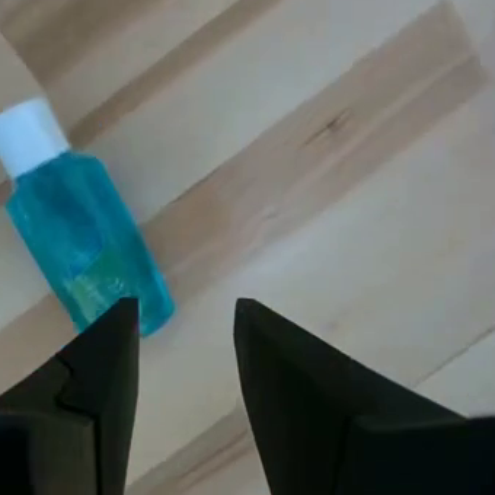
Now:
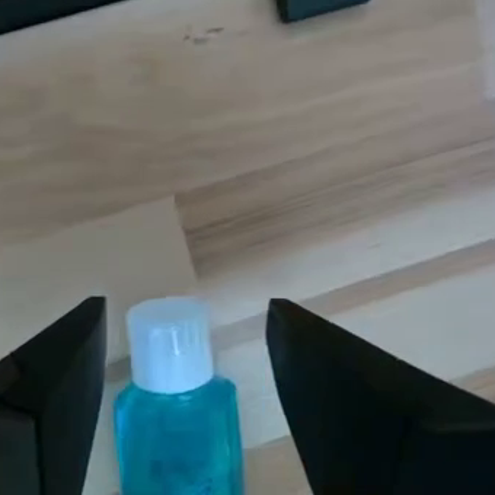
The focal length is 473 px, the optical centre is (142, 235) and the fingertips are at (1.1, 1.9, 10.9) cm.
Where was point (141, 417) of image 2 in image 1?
[28, 201]
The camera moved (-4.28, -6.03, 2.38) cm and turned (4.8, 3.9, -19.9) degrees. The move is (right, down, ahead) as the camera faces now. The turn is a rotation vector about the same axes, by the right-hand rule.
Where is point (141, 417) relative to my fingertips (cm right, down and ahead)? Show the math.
Same point in image 1: (28, 201)
Lens distortion: small
Without the rotation = (28, 201) rotated by (-4.8, -3.9, 19.9) degrees = (7, 197)
Parallax in y = 197 - 417 = -220 px
Pixels from centre = 197 - 235 = -38 px
Depth = (focal length * move down - pixels from centre * move ahead) / parallax = (473 * (-6.03) - (-38) * 2.38) / (-220) = (-2852.19 - (-90.44)) / (-220) = -2761.75 / (-220) = 12.6 cm
Right of the camera = (x - centre x) * depth / focal length = (141 - 142) * 12.6 / 473 = 0.0 cm
Down from the camera = (y - centre y) * depth / focal length = (417 - 235) * 12.6 / 473 = 4.8 cm
From the fingertips = (right, down, depth) - fingertips = (0.0, 4.8, 12.6) - (1.1, 1.9, 10.9) = (-1.1, 2.9, 1.7) cm
Between the fingers? no
